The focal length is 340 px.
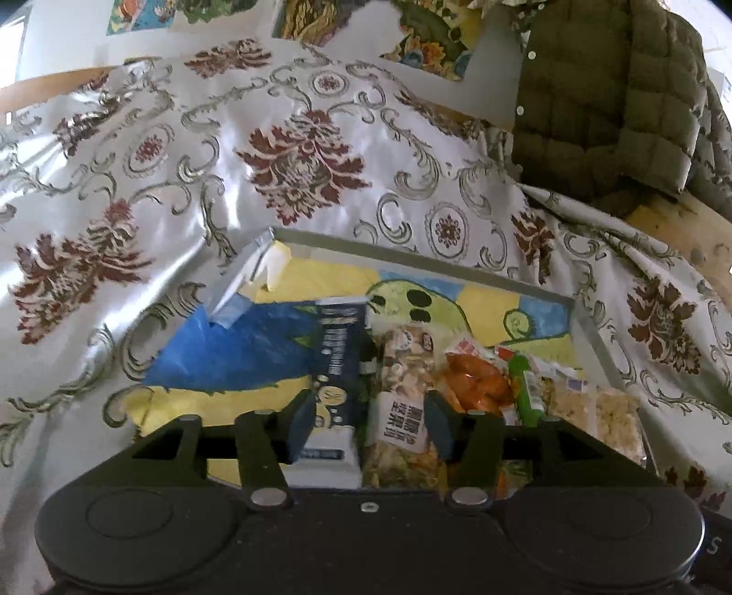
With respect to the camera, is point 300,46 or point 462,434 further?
point 300,46

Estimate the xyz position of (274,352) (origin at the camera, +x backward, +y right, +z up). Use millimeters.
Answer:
(-248, -72, -27)

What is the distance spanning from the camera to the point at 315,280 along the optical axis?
319 mm

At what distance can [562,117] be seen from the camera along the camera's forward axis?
1.679 feet

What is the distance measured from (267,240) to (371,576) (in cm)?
31.7

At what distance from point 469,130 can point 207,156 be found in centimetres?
62.8

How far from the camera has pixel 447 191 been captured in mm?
434

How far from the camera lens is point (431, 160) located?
1.455 feet

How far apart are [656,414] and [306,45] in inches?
30.98

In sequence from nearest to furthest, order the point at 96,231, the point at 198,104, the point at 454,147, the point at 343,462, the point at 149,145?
the point at 343,462 → the point at 96,231 → the point at 149,145 → the point at 198,104 → the point at 454,147

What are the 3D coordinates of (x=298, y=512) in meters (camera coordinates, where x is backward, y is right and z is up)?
(-0.055, -0.013, -0.036)

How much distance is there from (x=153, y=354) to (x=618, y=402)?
13.69 inches

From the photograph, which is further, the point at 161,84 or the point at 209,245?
the point at 161,84

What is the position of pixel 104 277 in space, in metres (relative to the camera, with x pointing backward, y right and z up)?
(-0.210, -0.210, 0.031)

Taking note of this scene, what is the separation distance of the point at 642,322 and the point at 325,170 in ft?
1.452

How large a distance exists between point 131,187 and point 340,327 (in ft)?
0.931

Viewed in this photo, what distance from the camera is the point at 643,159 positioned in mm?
368

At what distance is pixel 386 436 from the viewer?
18.4cm

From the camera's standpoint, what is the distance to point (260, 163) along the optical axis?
366 millimetres

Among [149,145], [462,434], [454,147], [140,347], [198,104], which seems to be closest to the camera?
[462,434]

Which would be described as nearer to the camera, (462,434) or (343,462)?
(462,434)

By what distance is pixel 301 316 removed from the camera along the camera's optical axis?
0.284 m

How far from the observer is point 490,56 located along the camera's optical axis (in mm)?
708
